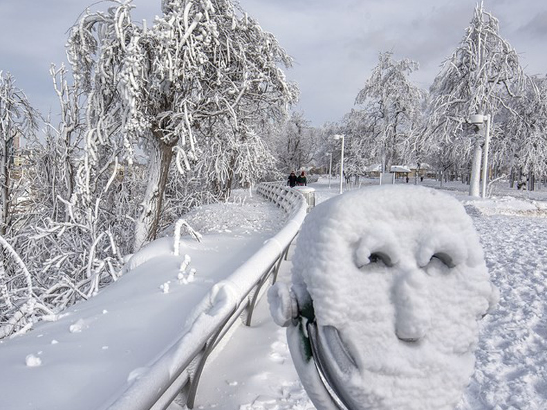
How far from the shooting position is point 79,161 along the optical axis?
8.00 m

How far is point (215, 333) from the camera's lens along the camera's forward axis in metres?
2.26

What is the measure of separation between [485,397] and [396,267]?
2.88 meters

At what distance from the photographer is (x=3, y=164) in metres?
9.20

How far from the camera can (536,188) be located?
4132 centimetres

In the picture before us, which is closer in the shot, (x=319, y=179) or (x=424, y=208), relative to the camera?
(x=424, y=208)

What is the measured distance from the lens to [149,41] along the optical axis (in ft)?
24.7

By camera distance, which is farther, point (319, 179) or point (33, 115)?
point (319, 179)

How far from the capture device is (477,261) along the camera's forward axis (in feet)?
3.99

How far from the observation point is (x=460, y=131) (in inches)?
866

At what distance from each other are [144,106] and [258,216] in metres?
3.61

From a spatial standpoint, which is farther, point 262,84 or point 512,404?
point 262,84

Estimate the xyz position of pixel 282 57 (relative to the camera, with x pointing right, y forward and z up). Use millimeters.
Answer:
(221, 9621, 3683)

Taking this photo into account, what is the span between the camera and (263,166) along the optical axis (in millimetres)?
18678

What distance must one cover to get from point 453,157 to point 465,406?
26370mm

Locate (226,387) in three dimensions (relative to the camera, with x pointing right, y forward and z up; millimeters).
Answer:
(-364, 3007, -1407)

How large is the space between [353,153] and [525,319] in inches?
1333

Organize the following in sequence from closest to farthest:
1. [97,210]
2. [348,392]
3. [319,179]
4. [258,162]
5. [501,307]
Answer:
[348,392], [501,307], [97,210], [258,162], [319,179]

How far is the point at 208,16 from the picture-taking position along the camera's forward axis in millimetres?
7794

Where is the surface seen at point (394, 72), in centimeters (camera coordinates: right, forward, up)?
(911, 2930, 996)

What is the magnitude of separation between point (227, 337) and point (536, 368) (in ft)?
9.49

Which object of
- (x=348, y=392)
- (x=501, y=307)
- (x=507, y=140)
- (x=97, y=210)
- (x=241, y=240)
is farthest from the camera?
(x=507, y=140)

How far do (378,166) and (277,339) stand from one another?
116 ft
